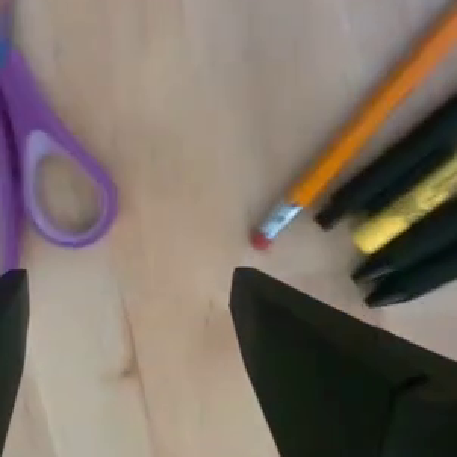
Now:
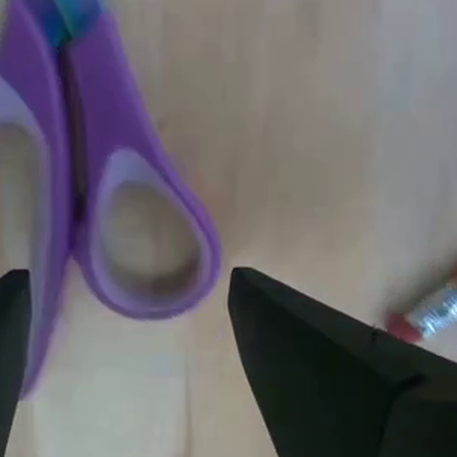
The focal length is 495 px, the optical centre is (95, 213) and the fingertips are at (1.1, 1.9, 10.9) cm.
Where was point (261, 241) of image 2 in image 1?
[144, 182]
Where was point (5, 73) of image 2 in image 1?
out of view
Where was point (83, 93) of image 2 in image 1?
[10, 102]
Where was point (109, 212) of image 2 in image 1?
[41, 176]
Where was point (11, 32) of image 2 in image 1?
out of view
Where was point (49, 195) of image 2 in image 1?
out of view
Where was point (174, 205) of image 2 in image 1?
[76, 165]
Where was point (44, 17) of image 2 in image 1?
out of view
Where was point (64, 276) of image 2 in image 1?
[19, 225]
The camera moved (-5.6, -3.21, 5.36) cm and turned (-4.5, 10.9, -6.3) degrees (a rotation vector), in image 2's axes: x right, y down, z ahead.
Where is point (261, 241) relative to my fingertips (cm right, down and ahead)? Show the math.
Same point in image 1: (144, 182)
Lens distortion: small
With the camera's turn undone = (144, 182) rotated by (4.5, -10.9, 6.3) degrees = (55, 143)
Parallax in x = 55 - 261 = -206 px
Pixels from centre = 55 - 95 = -40 px
Depth = (focal length * move right - pixels from centre * move ahead) / parallax = (495 * (-5.6) - (-40) * 5.36) / (-206) = (-2772 - (-214.4)) / (-206) = -2557.6 / (-206) = 12.4 cm
Right of the camera = (x - centre x) * depth / focal length = (261 - 95) * 12.4 / 495 = 4.2 cm
Down from the camera = (y - centre y) * depth / focal length = (241 - 213) * 12.4 / 495 = 0.7 cm
From the fingertips = (right, down, depth) - fingertips = (4.2, 0.7, 12.4) - (1.1, 1.9, 10.9) = (3.1, -1.2, 1.5) cm
If I closed now, would that point be between the fingertips? no
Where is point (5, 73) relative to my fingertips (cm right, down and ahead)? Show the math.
Same point in image 1: out of view, so can't triangulate
Estimated depth ~ 11.0 cm
Right of the camera = (x - centre x) * depth / focal length = (5 - 95) * 11.0 / 495 = -2.0 cm
Down from the camera = (y - centre y) * depth / focal length = (73 - 213) * 11.0 / 495 = -3.1 cm
From the fingertips = (right, down, depth) - fingertips = (-2.0, -3.1, 11.0) - (1.1, 1.9, 10.9) = (-3.1, -5.0, 0.1) cm
If I closed now, would that point be between the fingertips? no
